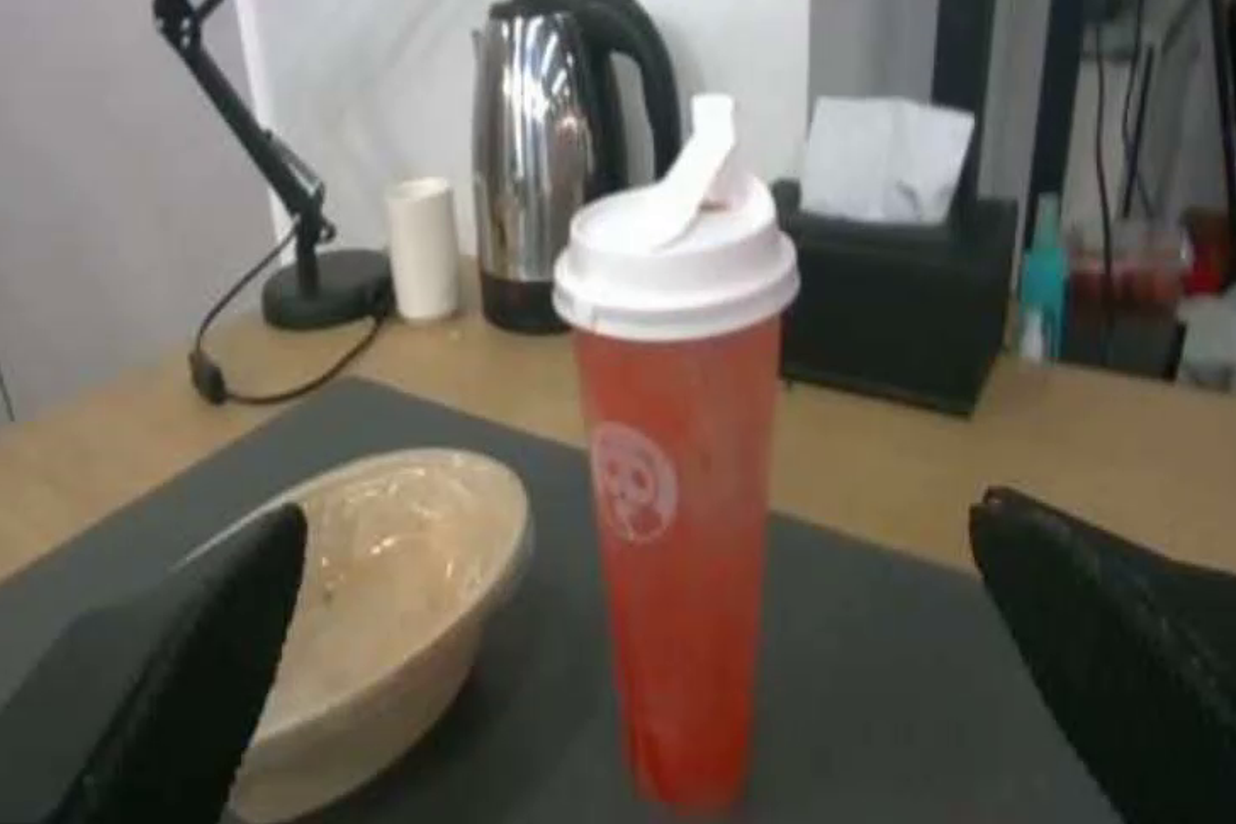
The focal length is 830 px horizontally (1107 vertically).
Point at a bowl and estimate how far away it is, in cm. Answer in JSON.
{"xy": [416, 534], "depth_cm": 45.8}
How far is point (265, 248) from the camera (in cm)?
126.1
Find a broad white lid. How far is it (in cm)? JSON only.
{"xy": [683, 259], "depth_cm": 26.8}
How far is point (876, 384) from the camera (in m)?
0.624
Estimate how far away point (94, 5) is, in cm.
107.1
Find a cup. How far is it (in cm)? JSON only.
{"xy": [423, 242], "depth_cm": 79.9}
